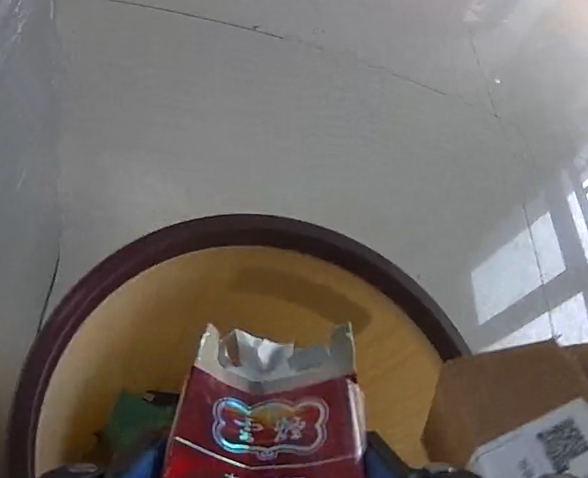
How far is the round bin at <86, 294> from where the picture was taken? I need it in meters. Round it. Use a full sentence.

The z-distance from the camera to the round bin at <86, 294> is 0.26 meters.

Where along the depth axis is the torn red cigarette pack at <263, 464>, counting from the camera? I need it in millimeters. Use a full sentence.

From where the picture was taken, the torn red cigarette pack at <263, 464> is about 120 millimeters away.

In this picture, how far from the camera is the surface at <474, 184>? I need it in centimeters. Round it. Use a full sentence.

The surface at <474, 184> is at a depth of 83 centimeters.

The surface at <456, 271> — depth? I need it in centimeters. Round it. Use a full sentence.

In camera coordinates, the surface at <456, 271> has a depth of 72 centimeters.

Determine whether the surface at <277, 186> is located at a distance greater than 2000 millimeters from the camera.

No

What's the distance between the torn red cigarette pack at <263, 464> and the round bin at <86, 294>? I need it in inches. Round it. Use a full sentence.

Measured in 3D, the distance from the torn red cigarette pack at <263, 464> to the round bin at <86, 294> is 7 inches.

